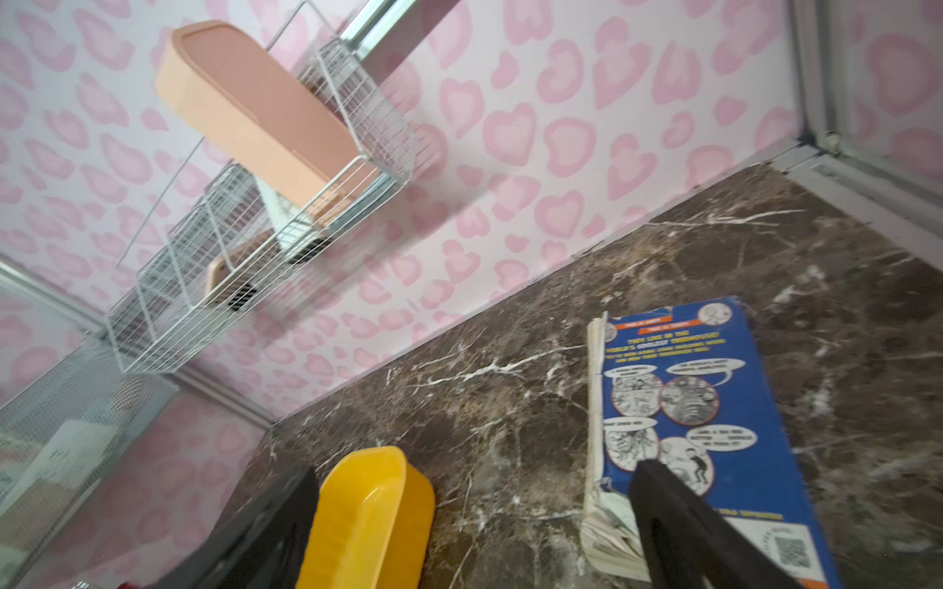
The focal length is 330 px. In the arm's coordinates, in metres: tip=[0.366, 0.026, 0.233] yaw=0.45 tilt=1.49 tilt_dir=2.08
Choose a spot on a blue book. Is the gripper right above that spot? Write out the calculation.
Blue book: pixel (756, 409)
Spot straight below the gripper: below the image
Offset right in the image ≈ 0.104 m
Offset up in the image ≈ 0.101 m
Image right, in the arm's axes = (cos(yaw), sin(yaw)) = (cos(0.45), sin(0.45)) = (0.900, 0.435)
Image up, in the arm's axes = (-sin(yaw), cos(yaw)) = (-0.435, 0.900)
Move = offset right × image right + offset up × image up = 0.104 × (0.900, 0.435) + 0.101 × (-0.435, 0.900) = (0.050, 0.136) m
New position = tip + move = (0.366, 0.026) + (0.050, 0.136) = (0.416, 0.162) m
Length of the move = √(0.050² + 0.136²) = 0.145 m
Lined up (within 0.02 m)? 0.145 ≥ 0.02, so no
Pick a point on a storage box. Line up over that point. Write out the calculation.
Storage box: pixel (368, 515)
Spot straight below the gripper: below the image
Offset right in the image ≈ -0.320 m
Offset up in the image ≈ 0.162 m
Image right, in the arm's axes = (cos(yaw), sin(yaw)) = (cos(0.45), sin(0.45)) = (0.900, 0.435)
Image up, in the arm's axes = (-sin(yaw), cos(yaw)) = (-0.435, 0.900)
Move = offset right × image right + offset up × image up = -0.320 × (0.900, 0.435) + 0.162 × (-0.435, 0.900) = (-0.358, 0.007) m
New position = tip + move = (0.366, 0.026) + (-0.358, 0.007) = (0.008, 0.033) m
Length of the move = √((-0.358)² + 0.007²) = 0.358 m
Lined up before the move (within 0.02 m)? 0.358 ≥ 0.02, so no
